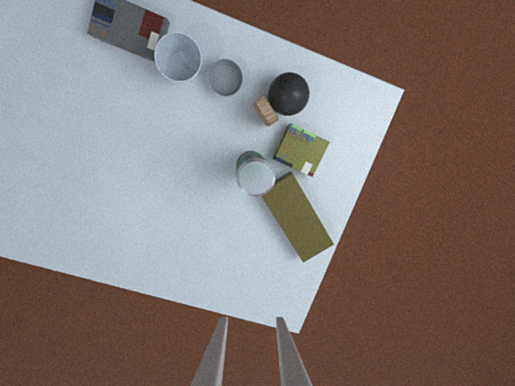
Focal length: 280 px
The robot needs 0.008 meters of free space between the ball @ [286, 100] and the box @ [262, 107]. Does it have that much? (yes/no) No
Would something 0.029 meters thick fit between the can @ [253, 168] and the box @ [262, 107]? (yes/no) Yes
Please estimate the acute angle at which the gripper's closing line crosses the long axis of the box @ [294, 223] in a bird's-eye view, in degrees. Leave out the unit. 58
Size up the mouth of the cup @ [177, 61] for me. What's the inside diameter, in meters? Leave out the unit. 0.064
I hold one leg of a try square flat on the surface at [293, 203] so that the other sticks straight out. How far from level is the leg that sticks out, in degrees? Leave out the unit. 90
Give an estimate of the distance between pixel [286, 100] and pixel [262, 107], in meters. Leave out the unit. 0.037
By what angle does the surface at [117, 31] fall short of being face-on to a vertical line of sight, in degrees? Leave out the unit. 0
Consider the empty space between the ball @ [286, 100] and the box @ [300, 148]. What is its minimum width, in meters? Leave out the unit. 0.014
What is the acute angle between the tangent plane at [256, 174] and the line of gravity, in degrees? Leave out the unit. 90
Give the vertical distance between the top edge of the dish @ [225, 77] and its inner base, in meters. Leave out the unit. 0.020
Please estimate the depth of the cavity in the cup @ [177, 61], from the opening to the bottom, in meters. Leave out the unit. 0.052
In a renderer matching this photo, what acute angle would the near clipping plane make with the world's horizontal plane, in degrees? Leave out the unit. 14
